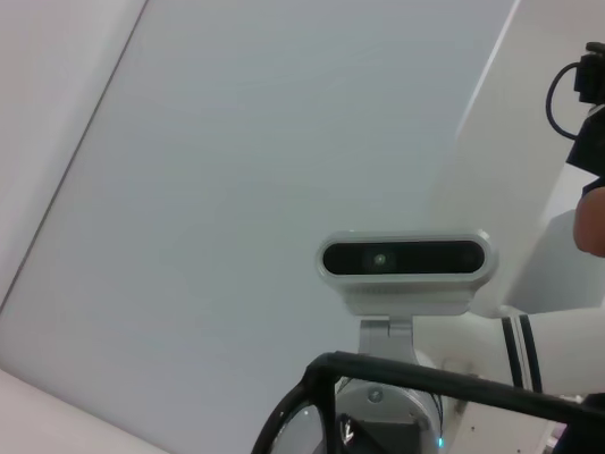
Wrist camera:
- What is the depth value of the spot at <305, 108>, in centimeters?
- 78.4 centimeters
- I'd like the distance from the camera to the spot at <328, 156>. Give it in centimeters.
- 77.8 centimeters
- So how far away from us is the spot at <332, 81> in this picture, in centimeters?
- 78.2 centimeters
